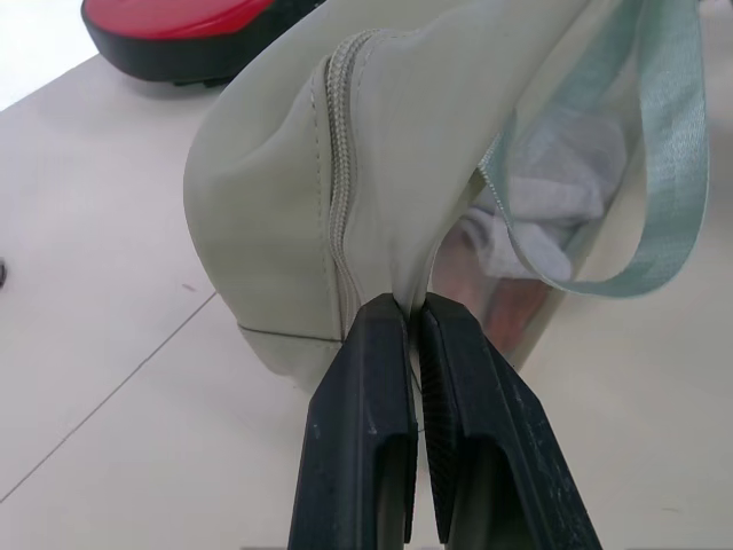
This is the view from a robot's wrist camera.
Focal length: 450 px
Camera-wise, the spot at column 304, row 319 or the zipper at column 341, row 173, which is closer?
the zipper at column 341, row 173

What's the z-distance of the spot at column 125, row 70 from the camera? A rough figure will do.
40 centimeters

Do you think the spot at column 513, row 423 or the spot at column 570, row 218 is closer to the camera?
the spot at column 513, row 423

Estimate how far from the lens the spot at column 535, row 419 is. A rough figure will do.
6 centimeters

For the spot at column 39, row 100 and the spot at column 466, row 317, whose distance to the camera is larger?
the spot at column 39, row 100

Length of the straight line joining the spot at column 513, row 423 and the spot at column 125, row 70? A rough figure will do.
46 centimeters

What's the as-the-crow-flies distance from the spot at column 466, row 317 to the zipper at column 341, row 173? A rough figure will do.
5 centimeters

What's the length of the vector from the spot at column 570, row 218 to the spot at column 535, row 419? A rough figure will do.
21 centimeters

